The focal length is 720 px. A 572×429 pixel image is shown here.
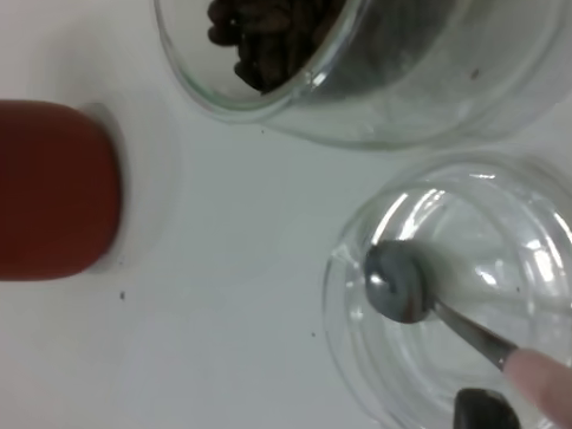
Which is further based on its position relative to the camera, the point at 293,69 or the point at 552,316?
the point at 552,316

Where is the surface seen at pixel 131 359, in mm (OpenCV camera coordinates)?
(-78, 74, 366)

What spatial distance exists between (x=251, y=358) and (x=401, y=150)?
0.112 meters

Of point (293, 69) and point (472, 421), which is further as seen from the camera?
point (293, 69)

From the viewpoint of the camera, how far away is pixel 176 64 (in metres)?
0.187

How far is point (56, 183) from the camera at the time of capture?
1.123 feet

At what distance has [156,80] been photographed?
345 mm

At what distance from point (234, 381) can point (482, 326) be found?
128mm

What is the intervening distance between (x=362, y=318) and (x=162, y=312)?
0.131 metres

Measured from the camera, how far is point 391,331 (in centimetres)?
23.4

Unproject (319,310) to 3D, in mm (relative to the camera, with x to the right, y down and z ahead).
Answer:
(12, 35, 260)

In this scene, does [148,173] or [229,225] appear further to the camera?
[148,173]

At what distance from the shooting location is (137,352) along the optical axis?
0.362m

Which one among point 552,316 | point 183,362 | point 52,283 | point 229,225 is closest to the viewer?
point 552,316

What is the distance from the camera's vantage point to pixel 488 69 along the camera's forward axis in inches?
8.11

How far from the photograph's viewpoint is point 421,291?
0.217 m

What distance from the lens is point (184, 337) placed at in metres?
0.328

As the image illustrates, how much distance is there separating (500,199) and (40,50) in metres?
0.333

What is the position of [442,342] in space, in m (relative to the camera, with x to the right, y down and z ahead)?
(0.048, 0.039, 0.219)

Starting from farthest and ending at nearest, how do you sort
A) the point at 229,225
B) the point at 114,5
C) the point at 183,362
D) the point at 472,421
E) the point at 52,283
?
the point at 52,283, the point at 114,5, the point at 183,362, the point at 229,225, the point at 472,421

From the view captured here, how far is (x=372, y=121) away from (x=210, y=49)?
72 millimetres

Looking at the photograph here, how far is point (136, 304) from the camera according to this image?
362 mm

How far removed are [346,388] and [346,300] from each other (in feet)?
0.102
